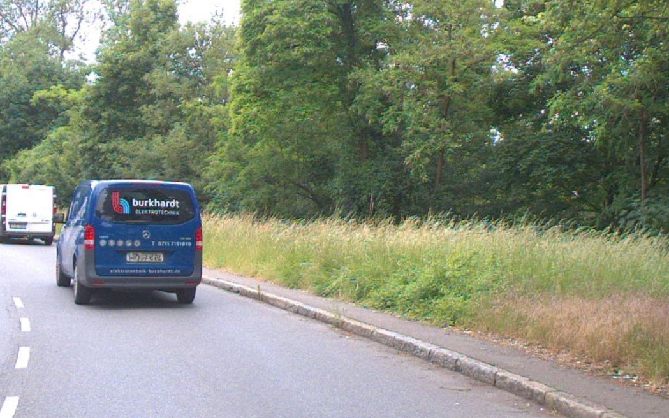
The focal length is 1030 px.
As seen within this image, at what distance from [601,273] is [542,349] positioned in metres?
2.55

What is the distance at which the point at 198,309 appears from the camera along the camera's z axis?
51.3ft

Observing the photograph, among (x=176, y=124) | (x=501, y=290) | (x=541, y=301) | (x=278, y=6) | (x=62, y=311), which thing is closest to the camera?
(x=541, y=301)

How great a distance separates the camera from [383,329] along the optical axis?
12.4 meters

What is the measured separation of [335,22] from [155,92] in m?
12.1

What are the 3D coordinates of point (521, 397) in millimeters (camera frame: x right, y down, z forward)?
(1571, 1512, 8701)

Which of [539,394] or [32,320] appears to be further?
[32,320]

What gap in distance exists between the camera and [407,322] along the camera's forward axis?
44.3 feet

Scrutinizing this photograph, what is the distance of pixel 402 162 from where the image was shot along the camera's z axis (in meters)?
31.2

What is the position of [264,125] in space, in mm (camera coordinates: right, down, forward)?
(-2082, -2355, 30505)

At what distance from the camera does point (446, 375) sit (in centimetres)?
985

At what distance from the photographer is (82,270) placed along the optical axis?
1560cm

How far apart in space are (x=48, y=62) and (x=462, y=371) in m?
71.9

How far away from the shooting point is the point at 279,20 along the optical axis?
29513 mm

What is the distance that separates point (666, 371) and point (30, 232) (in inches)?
1086

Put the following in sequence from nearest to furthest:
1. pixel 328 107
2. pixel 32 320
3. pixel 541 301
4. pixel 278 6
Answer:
pixel 541 301 → pixel 32 320 → pixel 278 6 → pixel 328 107

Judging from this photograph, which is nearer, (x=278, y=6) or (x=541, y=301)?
(x=541, y=301)

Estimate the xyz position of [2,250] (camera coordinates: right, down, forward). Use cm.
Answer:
(-1001, 121, 3084)

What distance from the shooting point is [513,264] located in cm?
1361

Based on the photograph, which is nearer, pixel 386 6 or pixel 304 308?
pixel 304 308

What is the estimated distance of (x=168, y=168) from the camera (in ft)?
140

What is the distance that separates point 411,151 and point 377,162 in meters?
1.14

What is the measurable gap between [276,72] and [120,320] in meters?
18.6
